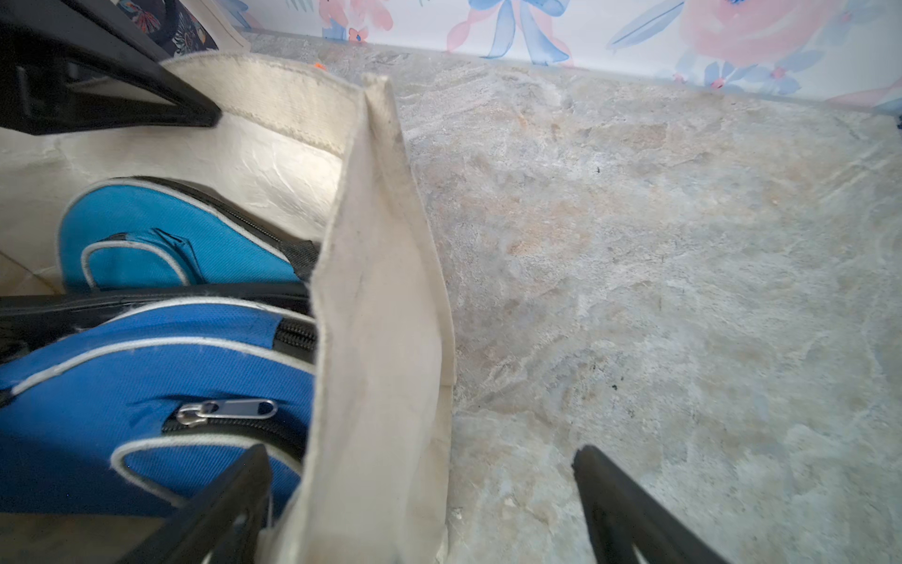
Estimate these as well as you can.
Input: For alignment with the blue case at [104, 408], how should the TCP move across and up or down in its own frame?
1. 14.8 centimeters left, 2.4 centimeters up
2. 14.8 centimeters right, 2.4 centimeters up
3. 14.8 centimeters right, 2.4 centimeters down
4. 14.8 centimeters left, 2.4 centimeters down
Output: 4
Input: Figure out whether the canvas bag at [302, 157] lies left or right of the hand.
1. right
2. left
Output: 2
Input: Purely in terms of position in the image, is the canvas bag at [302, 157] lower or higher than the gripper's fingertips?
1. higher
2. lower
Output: 1
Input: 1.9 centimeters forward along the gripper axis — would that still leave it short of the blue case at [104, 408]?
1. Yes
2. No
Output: 1
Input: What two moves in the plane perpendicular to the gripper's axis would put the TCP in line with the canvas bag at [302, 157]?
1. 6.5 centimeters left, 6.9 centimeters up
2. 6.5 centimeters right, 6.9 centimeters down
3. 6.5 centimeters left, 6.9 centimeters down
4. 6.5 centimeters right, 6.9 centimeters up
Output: 1
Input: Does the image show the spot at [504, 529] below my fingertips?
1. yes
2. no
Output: 1
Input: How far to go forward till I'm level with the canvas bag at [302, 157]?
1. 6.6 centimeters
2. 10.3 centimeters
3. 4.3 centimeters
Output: 2
